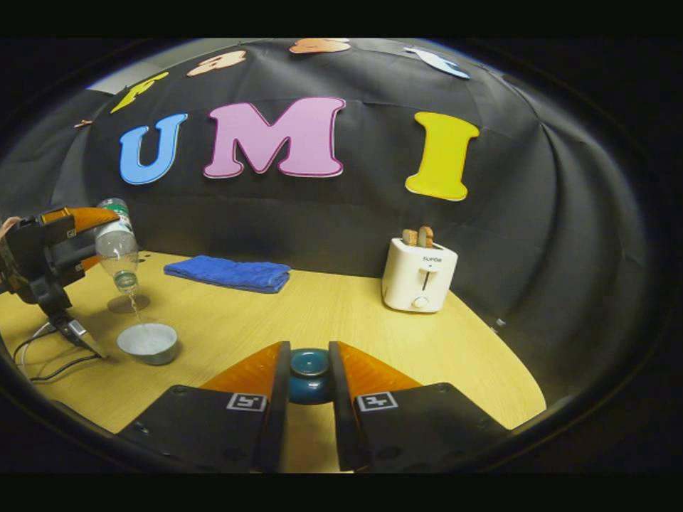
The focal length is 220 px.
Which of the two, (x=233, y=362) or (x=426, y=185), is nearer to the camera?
(x=233, y=362)

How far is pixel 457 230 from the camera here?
559 millimetres

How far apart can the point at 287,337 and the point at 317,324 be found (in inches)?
2.55

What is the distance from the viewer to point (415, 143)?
445 mm

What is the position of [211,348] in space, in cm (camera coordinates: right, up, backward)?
(-17.3, -14.1, -22.7)

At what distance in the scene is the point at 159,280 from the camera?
0.40 metres

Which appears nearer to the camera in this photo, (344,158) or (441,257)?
(441,257)

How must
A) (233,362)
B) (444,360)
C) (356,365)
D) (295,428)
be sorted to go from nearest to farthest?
1. (356,365)
2. (295,428)
3. (233,362)
4. (444,360)

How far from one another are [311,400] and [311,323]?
25.5cm

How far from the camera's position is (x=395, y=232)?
57.2 cm

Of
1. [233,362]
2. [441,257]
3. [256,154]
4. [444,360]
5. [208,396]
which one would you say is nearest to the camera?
[208,396]

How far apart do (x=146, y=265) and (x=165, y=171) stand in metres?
0.36

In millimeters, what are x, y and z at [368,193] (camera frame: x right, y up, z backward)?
(74, 179, -523)

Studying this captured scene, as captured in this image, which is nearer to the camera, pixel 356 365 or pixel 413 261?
pixel 356 365

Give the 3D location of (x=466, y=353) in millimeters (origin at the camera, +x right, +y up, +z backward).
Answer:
(226, -178, -278)

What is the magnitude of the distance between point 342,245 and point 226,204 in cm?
35.4

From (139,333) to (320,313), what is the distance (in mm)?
316

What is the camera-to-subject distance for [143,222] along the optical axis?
0.53m

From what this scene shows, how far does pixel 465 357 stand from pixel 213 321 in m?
0.43

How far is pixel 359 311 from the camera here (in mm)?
415

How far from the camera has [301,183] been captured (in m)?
0.51

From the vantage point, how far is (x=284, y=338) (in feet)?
0.95

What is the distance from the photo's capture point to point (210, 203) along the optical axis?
521mm
